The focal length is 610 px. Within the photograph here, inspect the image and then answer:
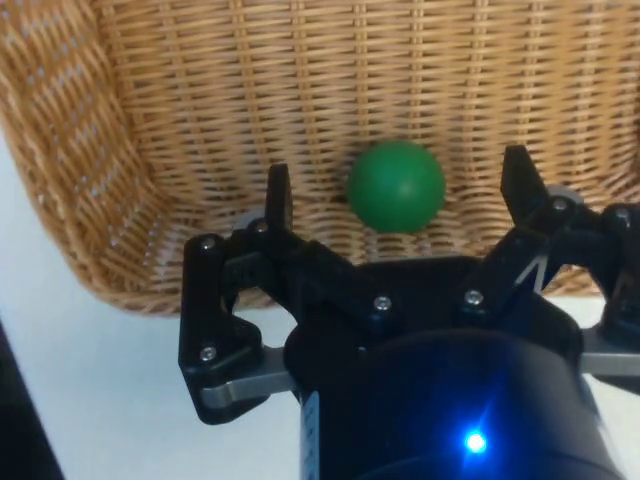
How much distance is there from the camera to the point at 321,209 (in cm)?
30.3

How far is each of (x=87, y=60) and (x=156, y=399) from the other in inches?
9.20

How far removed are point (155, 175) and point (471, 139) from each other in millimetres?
155

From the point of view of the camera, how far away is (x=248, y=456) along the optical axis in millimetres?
438

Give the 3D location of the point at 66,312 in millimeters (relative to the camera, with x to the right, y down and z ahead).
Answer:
(-154, 37, 370)

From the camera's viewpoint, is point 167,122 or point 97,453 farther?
point 97,453

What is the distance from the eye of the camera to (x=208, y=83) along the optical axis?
10.91 inches

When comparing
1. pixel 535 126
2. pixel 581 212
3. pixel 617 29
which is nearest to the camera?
pixel 581 212

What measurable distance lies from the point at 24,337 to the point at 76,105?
0.618 ft

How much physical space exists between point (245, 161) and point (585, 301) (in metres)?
0.210

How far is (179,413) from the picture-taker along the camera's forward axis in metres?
0.416

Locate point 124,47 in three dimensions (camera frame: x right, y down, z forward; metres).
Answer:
(-0.087, -0.090, 0.272)

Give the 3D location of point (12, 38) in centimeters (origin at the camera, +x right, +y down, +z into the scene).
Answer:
(-11.3, -7.8, 22.4)

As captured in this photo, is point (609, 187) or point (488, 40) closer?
point (488, 40)

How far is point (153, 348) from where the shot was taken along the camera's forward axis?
0.384 meters

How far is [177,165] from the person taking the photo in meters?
0.299

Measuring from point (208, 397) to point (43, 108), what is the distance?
0.510 feet

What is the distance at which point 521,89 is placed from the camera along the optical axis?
275 mm

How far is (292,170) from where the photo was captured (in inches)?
11.73

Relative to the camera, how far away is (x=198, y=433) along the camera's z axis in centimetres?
42.6

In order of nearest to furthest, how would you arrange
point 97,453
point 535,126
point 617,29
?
point 617,29 < point 535,126 < point 97,453

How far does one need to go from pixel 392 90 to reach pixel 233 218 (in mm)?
100

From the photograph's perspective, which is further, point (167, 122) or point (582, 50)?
point (167, 122)
